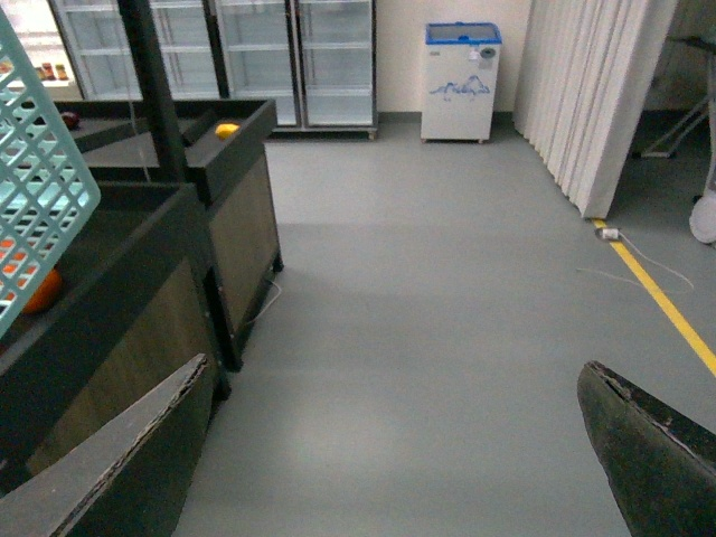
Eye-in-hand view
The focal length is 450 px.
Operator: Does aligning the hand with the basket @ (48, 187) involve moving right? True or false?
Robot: false
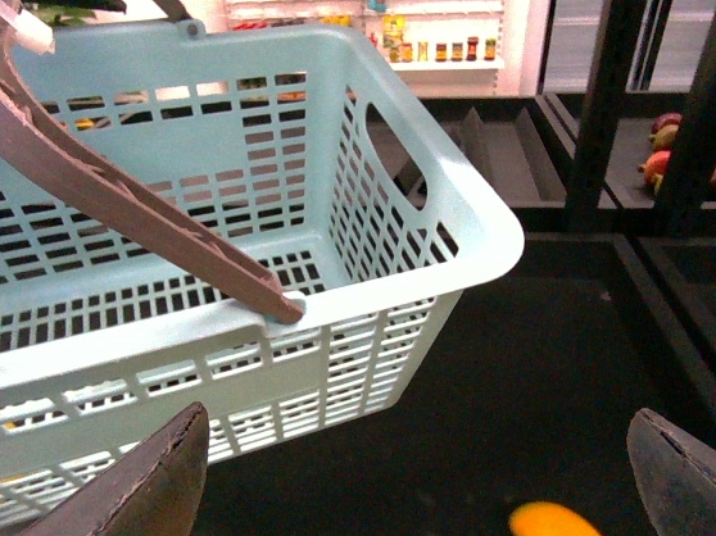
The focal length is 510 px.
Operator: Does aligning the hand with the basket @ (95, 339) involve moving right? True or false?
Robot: false
